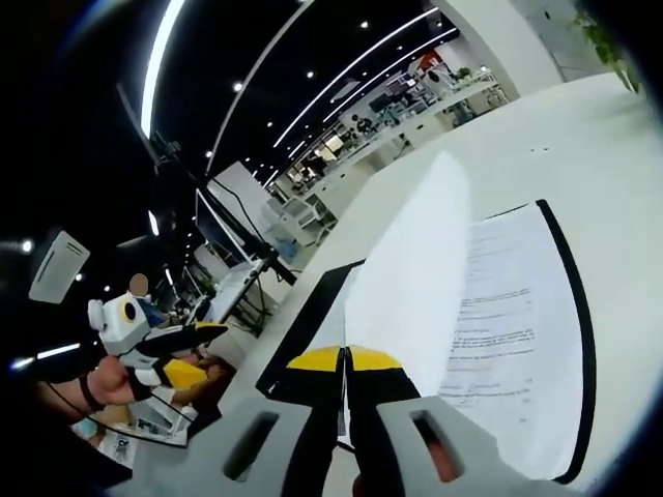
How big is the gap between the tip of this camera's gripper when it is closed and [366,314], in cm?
18.5

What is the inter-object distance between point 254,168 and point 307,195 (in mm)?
2850

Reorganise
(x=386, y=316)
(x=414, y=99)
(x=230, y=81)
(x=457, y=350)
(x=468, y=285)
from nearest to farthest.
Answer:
1. (x=457, y=350)
2. (x=468, y=285)
3. (x=386, y=316)
4. (x=230, y=81)
5. (x=414, y=99)

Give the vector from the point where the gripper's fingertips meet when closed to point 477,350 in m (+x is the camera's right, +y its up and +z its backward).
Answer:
(0.113, -0.021, -0.022)

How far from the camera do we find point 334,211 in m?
2.980

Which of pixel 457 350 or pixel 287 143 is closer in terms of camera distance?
pixel 457 350

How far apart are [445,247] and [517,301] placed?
5.63 inches

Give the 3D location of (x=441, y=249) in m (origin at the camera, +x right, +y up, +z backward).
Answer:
(0.143, 0.007, -0.286)

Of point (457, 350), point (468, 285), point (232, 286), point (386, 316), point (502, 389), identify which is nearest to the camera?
point (502, 389)

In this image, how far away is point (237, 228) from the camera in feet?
2.083

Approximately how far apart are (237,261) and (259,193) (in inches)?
171.30

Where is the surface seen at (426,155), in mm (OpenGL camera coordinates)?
(322, 365, -716)

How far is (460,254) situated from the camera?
0.823 ft

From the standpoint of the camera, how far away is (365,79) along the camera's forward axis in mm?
4722

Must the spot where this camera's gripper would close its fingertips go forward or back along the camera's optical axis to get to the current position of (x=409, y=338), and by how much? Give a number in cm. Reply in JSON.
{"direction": "forward", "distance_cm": 9.1}

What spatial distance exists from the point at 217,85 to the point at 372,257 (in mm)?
3400

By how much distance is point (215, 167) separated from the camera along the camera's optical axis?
4.131 metres

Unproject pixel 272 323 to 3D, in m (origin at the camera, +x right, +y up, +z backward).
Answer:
(-0.175, -0.183, -0.534)

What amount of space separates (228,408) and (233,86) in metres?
3.370

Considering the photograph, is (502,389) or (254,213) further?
(254,213)

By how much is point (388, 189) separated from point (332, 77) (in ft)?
15.914

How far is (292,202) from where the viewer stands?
3298 mm

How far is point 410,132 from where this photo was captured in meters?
1.941

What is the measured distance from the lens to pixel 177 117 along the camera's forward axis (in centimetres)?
199.7

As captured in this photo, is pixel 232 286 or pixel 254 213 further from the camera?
pixel 254 213

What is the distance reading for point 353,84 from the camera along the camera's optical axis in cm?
479.0

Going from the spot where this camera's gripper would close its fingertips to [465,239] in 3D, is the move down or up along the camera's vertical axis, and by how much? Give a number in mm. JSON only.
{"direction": "up", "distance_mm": 81}
